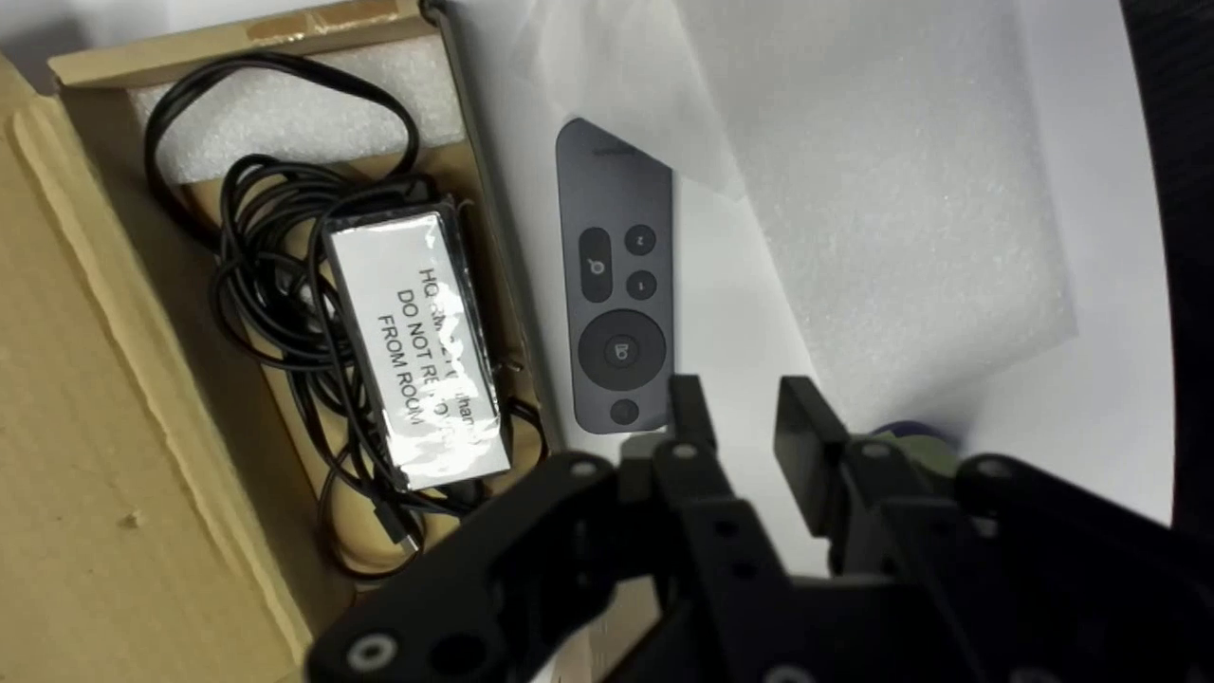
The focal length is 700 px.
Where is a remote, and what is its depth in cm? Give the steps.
Pixel: (613, 181)
Edges: (565, 278), (673, 271)
Size in the image = √((673 - 565)² + (278 - 271)²) = 108 px
True size ≈ 4.6 cm
Depth = focal length × true size / size in the image = 700 × 4.6 / 108 = 29.8 cm
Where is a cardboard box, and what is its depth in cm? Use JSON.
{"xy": [171, 584], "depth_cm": 27.1}
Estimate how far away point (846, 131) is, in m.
0.276
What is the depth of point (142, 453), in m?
0.258
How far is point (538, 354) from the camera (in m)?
0.310
